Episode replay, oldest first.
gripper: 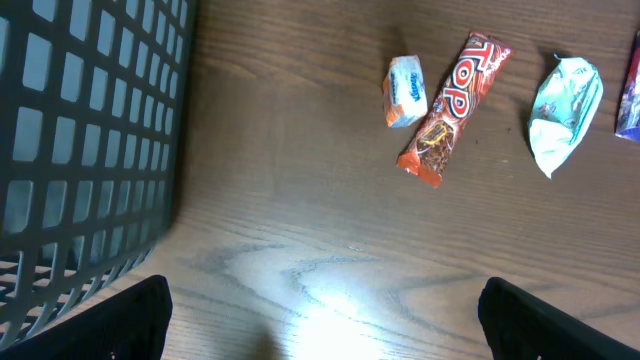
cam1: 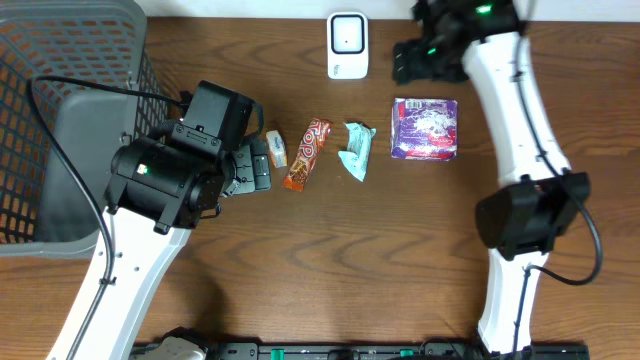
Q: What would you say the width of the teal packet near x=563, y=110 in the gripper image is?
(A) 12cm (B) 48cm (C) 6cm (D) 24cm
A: C
